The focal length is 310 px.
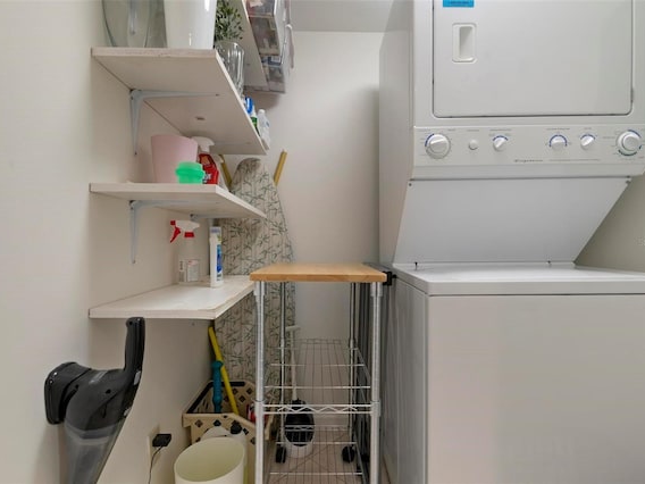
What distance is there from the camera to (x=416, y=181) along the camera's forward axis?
1194mm

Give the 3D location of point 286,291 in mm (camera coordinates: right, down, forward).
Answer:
(-222, 302, 1920)

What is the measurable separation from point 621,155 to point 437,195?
2.02 feet

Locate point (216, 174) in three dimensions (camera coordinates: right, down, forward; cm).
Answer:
(-46, -29, 135)

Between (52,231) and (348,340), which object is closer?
(52,231)

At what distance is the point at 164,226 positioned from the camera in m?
1.32

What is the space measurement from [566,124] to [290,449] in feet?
6.31

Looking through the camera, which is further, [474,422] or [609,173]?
[609,173]

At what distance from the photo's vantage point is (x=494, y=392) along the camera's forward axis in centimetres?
91

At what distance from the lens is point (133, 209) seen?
107cm

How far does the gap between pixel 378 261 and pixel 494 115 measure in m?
1.04

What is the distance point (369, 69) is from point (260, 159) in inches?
36.2

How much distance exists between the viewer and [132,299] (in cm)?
102

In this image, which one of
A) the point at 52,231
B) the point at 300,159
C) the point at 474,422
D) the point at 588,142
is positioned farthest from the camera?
the point at 300,159

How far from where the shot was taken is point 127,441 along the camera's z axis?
1.04m

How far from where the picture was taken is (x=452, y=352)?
0.91 metres

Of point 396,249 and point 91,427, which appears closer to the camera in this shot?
point 91,427

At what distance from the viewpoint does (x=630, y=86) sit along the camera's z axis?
113 centimetres

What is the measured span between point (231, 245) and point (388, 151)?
106 centimetres

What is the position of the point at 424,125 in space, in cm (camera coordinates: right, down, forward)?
(36, -42, 113)

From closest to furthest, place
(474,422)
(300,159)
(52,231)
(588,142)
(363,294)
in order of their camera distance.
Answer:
(52,231), (474,422), (588,142), (363,294), (300,159)

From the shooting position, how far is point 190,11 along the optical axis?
0.86 meters

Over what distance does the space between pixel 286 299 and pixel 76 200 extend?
1.28 meters
